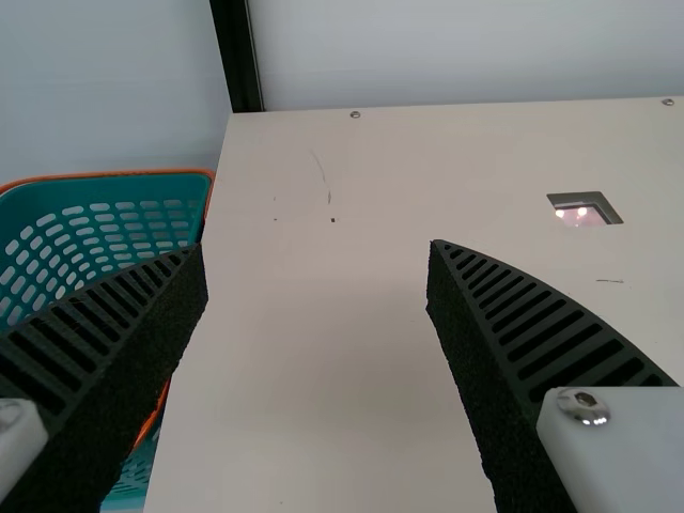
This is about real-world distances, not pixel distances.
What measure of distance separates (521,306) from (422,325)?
0.246 meters

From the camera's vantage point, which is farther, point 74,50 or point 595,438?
point 74,50

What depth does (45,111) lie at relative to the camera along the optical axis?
596 millimetres

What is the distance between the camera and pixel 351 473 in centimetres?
26.4

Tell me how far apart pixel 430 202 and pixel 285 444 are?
272 mm

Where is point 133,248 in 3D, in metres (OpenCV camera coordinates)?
(-0.317, -0.002, 0.628)

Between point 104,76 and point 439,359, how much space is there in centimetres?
56.9

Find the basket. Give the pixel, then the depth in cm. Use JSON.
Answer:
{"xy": [106, 180], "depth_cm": 55.5}

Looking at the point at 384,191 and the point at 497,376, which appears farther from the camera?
the point at 384,191

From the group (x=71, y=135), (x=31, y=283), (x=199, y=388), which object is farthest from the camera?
(x=71, y=135)

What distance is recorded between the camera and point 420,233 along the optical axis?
406mm

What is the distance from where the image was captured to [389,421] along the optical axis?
28.6 cm

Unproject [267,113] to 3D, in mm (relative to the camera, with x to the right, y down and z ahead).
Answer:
(-100, -183, 560)

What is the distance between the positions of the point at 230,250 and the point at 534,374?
344 millimetres

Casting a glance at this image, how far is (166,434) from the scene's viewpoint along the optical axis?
0.922ft

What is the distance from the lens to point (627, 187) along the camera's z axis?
0.450m

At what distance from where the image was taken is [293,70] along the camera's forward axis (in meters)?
0.568

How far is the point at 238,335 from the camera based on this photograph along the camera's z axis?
332 mm
